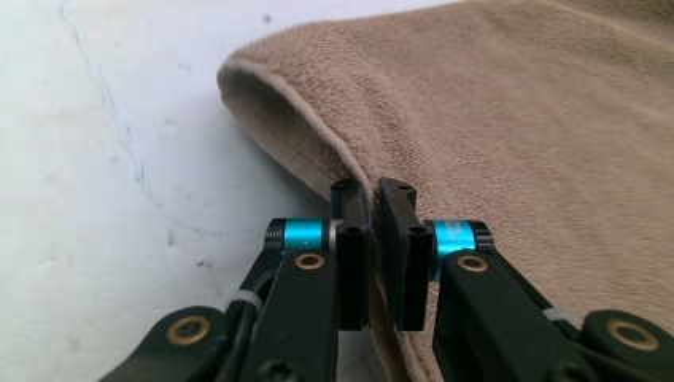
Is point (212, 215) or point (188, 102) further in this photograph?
point (188, 102)

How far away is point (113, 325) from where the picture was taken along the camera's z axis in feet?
0.339

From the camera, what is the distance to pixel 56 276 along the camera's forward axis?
0.108 metres

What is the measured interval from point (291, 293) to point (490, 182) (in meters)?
0.114

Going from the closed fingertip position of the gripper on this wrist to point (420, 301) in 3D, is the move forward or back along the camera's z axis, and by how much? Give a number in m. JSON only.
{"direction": "back", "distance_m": 0.034}

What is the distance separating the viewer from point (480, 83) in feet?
0.605

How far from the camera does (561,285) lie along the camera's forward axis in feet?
0.383

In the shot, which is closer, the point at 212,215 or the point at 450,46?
the point at 212,215

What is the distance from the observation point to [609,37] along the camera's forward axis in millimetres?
212

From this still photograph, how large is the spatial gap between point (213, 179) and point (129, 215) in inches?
1.25

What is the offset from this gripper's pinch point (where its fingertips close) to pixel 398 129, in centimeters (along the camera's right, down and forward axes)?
(1.6, -3.3, 3.2)

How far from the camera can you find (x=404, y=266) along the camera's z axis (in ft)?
0.252

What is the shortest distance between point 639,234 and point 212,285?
0.568 feet

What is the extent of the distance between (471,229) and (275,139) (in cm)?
7.5

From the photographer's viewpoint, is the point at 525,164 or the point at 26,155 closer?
the point at 26,155

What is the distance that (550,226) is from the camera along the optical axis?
0.137 m

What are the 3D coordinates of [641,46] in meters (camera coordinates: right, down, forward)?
(0.189, -0.089, 0.213)

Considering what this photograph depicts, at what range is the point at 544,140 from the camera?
171 millimetres

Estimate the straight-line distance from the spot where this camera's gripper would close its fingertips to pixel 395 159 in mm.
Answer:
31

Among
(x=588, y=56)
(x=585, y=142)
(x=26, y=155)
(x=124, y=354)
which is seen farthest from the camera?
(x=588, y=56)

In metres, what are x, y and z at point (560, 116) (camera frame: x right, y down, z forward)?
(0.118, -0.039, 0.182)

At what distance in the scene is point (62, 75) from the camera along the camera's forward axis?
0.149 metres

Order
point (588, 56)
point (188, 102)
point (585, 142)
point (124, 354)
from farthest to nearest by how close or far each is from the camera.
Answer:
point (588, 56)
point (585, 142)
point (188, 102)
point (124, 354)

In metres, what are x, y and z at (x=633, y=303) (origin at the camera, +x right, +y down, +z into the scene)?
(0.102, 0.039, 0.118)

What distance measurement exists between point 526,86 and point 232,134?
15.8 centimetres

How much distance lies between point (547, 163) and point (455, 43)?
0.270 ft

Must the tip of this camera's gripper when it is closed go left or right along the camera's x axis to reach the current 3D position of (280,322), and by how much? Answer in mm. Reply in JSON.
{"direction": "left", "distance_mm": 19}
